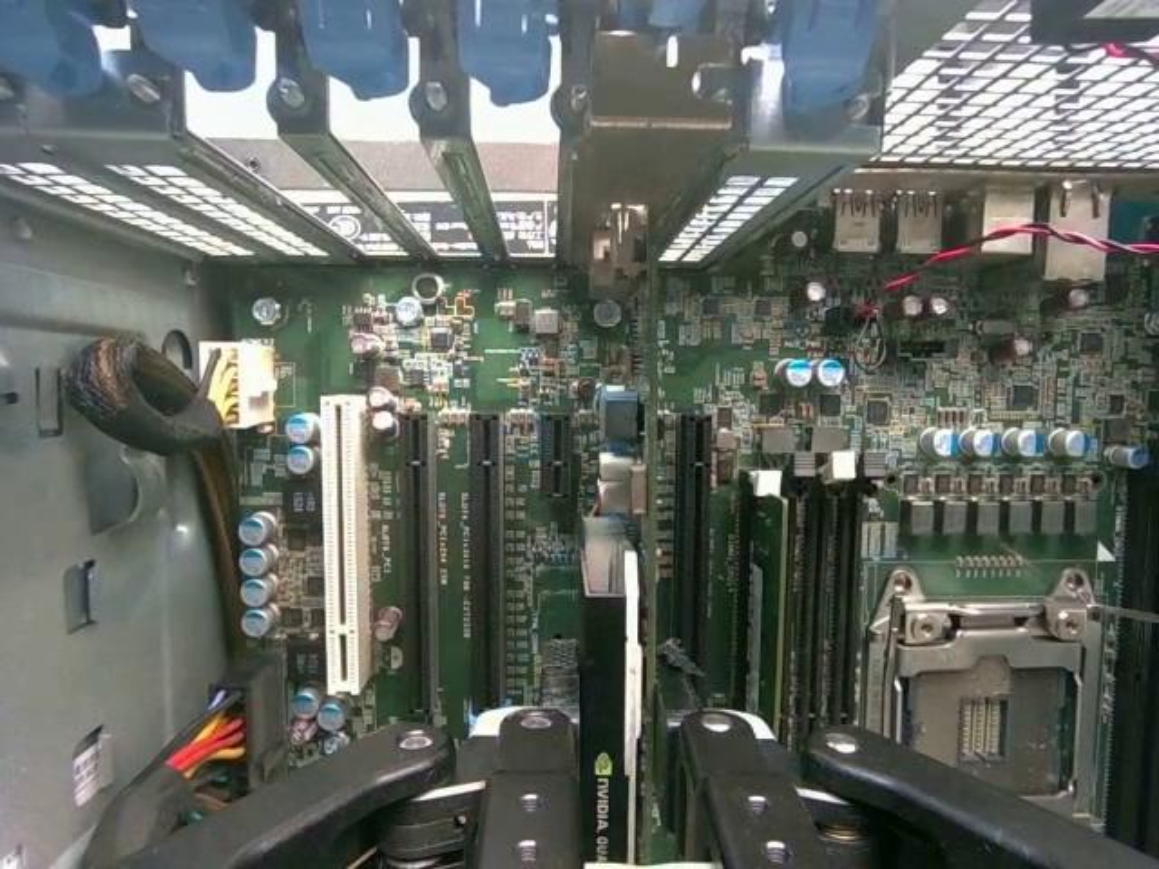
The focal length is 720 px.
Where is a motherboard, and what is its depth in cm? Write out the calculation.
Location: (862, 489)
Edges: (246, 577), (1123, 519)
Size in the image = √((1123 − 246)² + (577 − 519)²) = 879 px
Actual size ≈ 27.1 cm
Depth = focal length × actual size / size in the image = 720 × 27.1 / 879 = 22.2 cm
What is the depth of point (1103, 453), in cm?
22.1
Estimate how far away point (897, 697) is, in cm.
22.1
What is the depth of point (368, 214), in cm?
15.4
